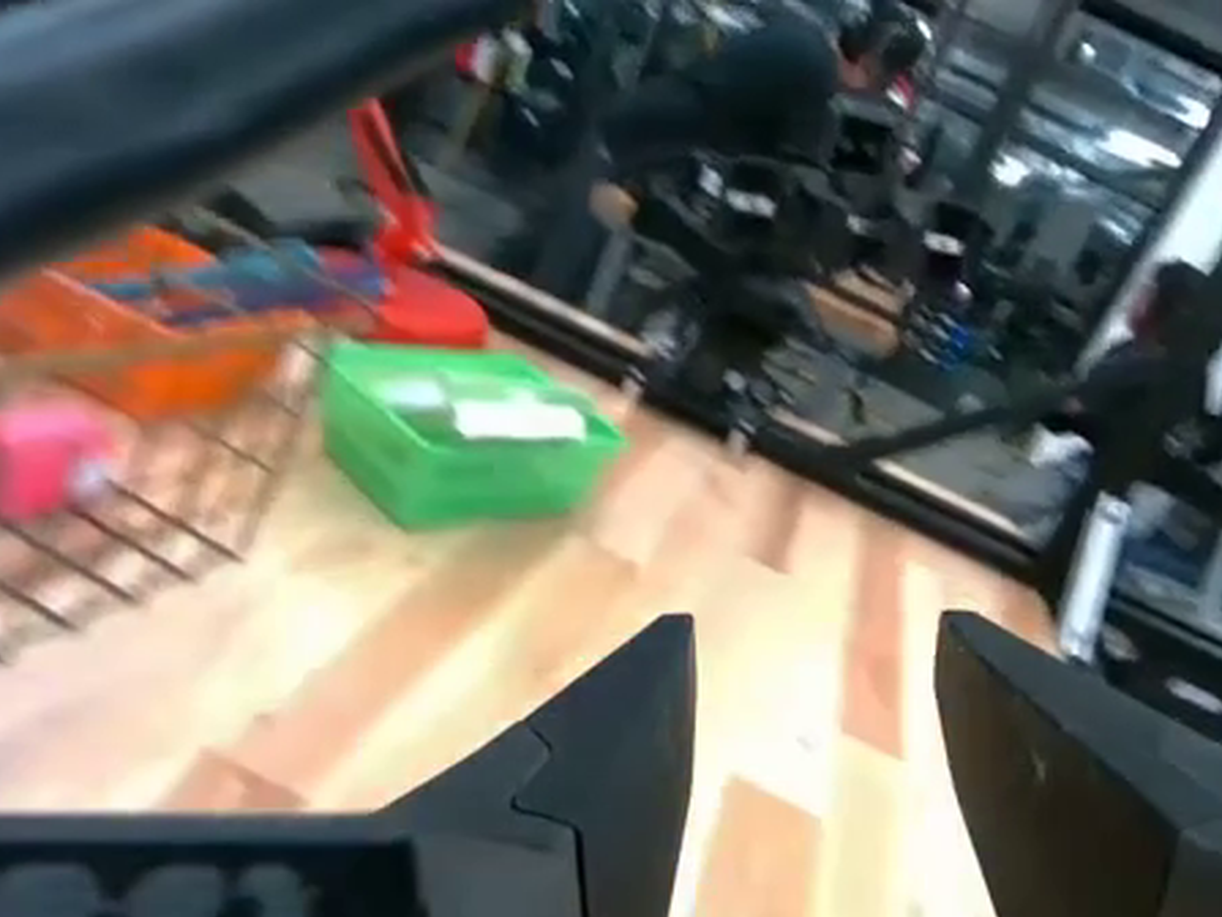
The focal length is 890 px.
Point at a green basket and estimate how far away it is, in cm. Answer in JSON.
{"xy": [440, 487], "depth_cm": 44.5}
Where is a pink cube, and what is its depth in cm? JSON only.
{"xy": [34, 448], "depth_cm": 33.7}
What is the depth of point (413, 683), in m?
0.360
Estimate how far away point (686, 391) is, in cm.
80.2
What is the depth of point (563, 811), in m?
0.061
